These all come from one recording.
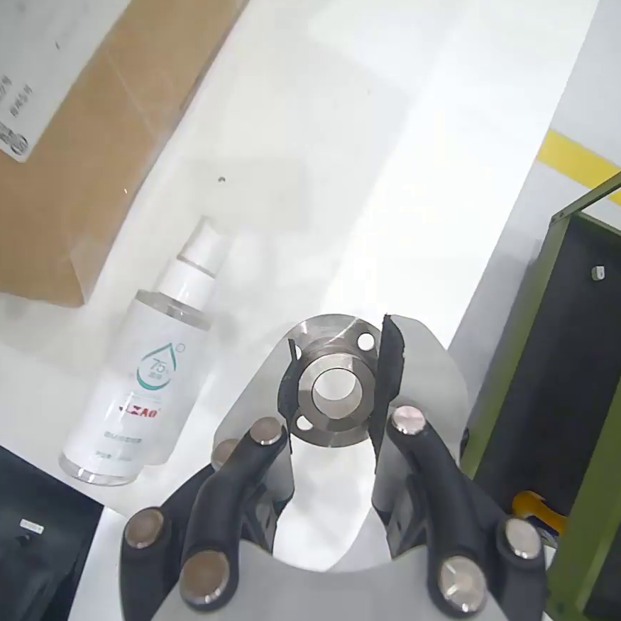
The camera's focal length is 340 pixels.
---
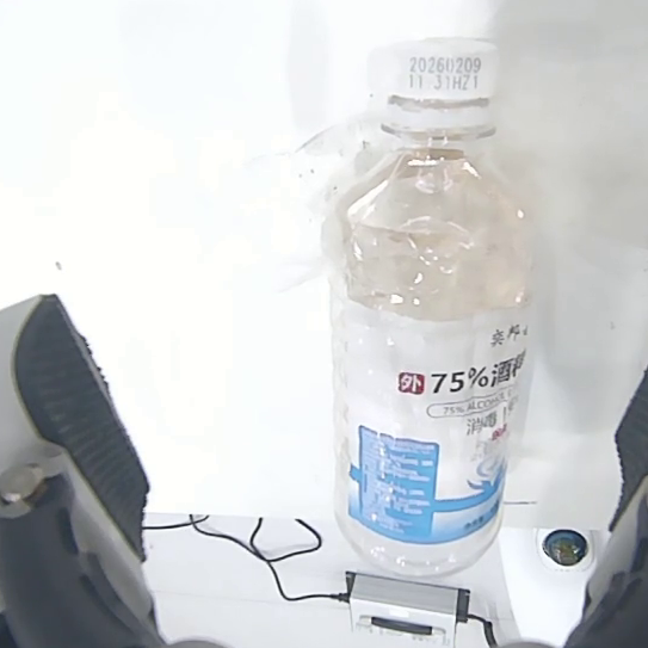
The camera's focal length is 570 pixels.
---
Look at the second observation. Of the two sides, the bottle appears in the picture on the right.
